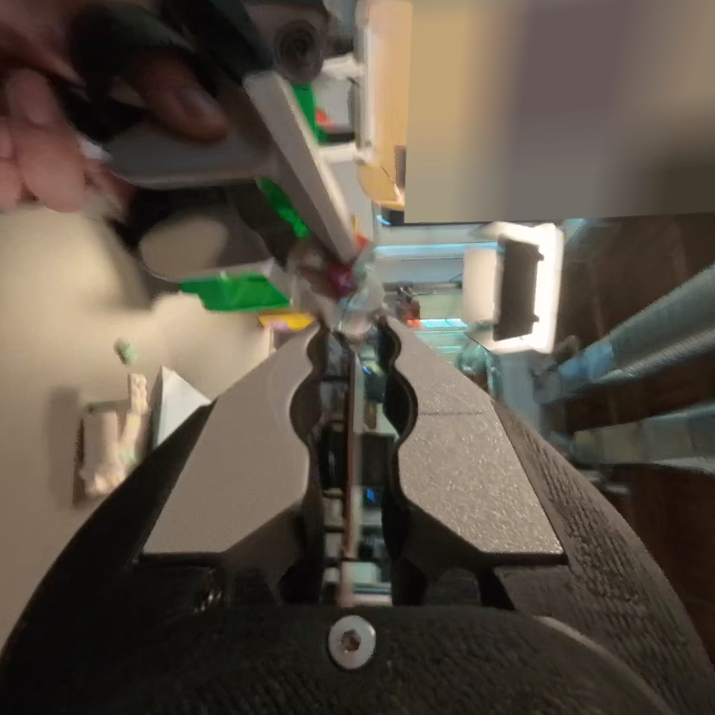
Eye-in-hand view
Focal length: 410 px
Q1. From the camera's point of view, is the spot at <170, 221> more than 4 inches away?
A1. yes

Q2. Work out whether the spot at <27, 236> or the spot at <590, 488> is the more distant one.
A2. the spot at <27, 236>

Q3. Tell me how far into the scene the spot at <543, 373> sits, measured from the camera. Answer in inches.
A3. 195.8 inches

